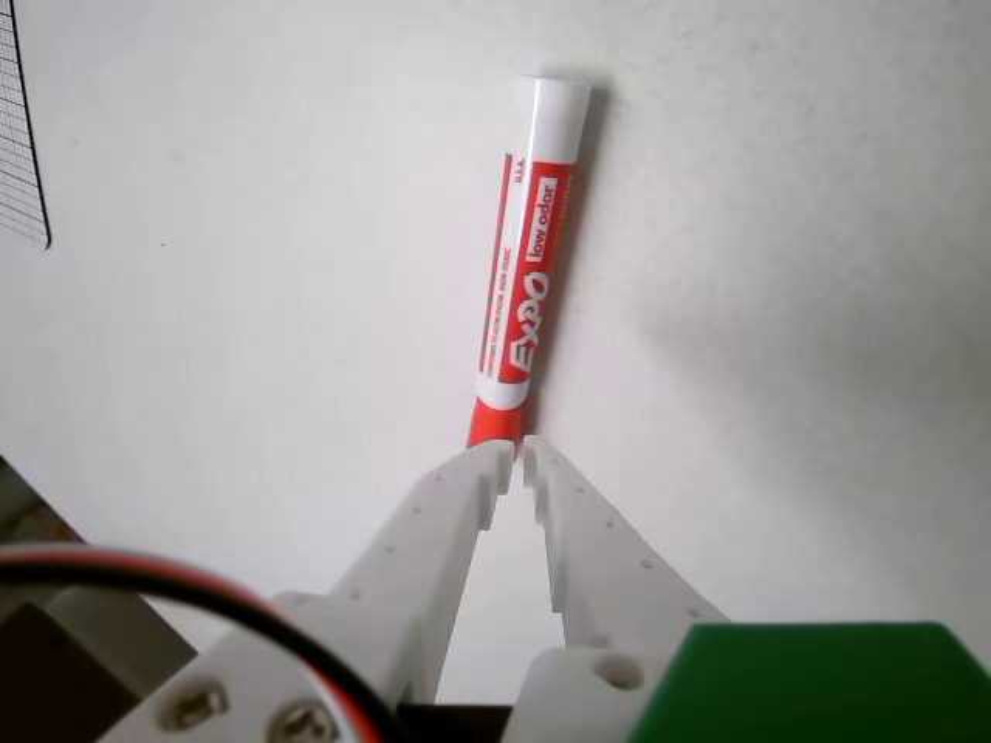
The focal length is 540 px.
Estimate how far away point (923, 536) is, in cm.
14.7
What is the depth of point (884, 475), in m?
0.143
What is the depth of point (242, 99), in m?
0.157
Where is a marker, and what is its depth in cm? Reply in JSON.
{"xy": [530, 263], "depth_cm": 13.1}
